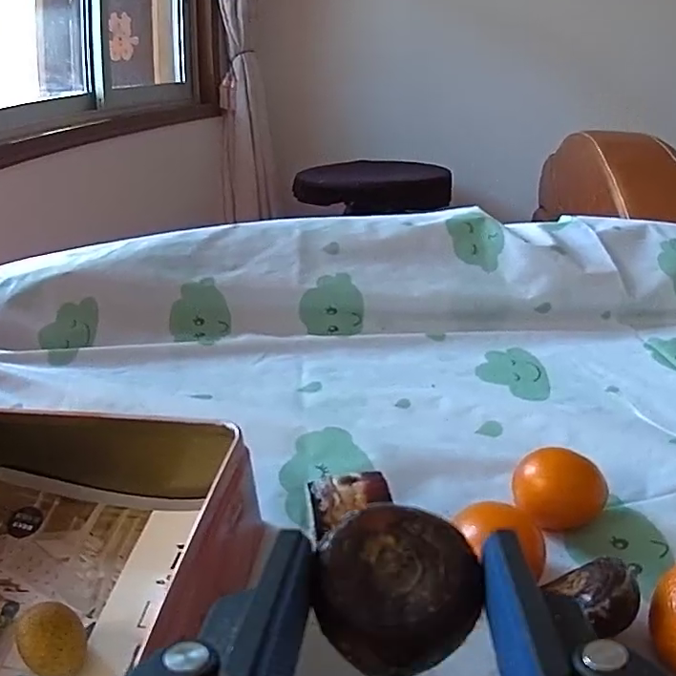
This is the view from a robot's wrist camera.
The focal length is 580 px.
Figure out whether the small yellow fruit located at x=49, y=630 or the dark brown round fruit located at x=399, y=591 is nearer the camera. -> The dark brown round fruit.
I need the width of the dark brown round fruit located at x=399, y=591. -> 34 mm.
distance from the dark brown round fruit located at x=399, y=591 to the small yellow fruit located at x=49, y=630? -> 124 mm.
